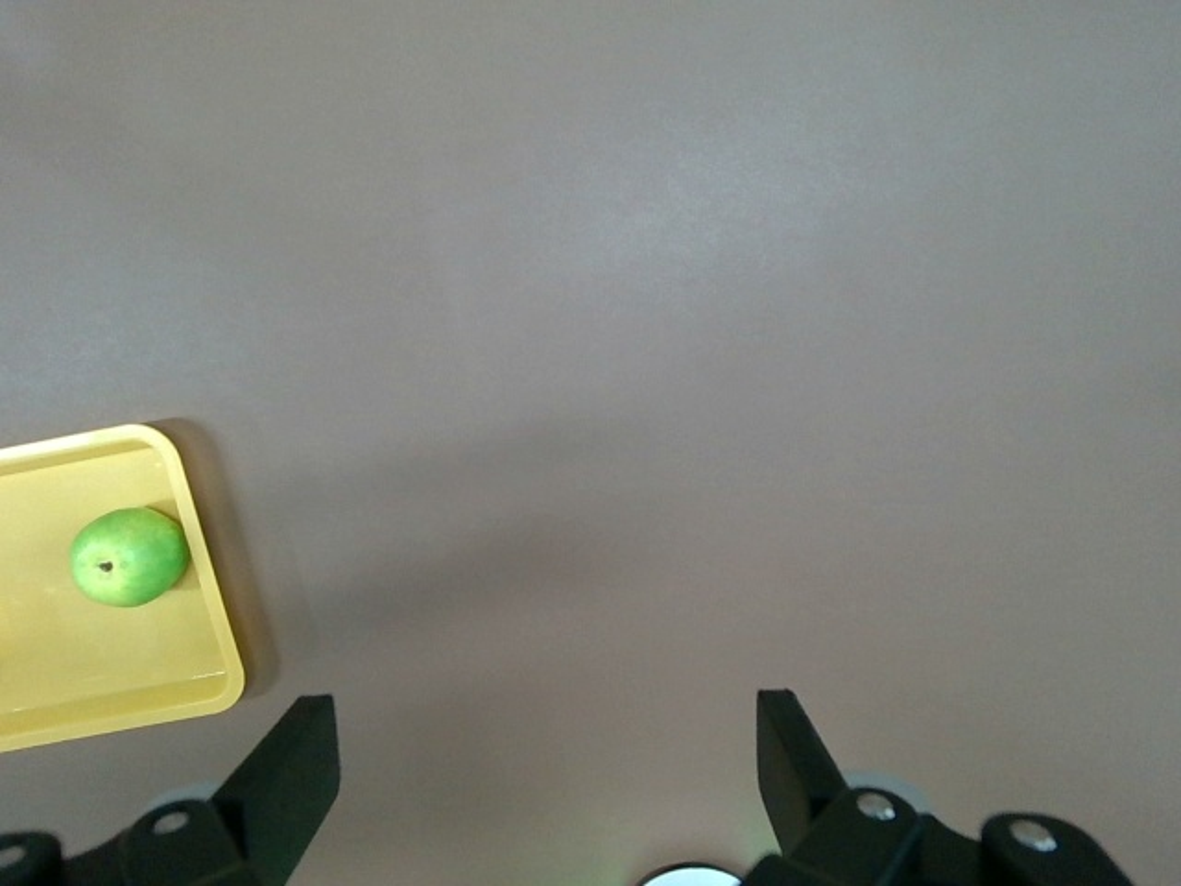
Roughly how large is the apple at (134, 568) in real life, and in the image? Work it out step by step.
True size ≈ 7.8 cm
Opposite edges: (107, 514), (150, 600)
Size in pixels = sqrt((150 - 107)^2 + (600 - 514)^2) = 96 px
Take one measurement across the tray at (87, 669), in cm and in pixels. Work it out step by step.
True size ≈ 25.9 cm
Opposite edges: (71, 437), (125, 727)
Size in pixels = sqrt((125 - 71)^2 + (727 - 437)^2) = 295 px
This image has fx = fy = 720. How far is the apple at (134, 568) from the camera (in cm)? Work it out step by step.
Depth = focal length * true size / size in pixels = 720 * 7.8 / 96 = 58.5 cm
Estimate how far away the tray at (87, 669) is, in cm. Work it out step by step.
Depth = focal length * true size / size in pixels = 720 * 25.9 / 295 = 63.2 cm
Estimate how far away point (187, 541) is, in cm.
60.2
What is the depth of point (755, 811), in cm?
66.8
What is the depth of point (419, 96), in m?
0.547
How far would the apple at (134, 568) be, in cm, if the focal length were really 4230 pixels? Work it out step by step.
Depth = focal length * true size / size in pixels = 4230 * 7.8 / 96 = 343.7 cm
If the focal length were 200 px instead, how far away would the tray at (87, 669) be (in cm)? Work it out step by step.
Depth = focal length * true size / size in pixels = 200 * 25.9 / 295 = 17.6 cm
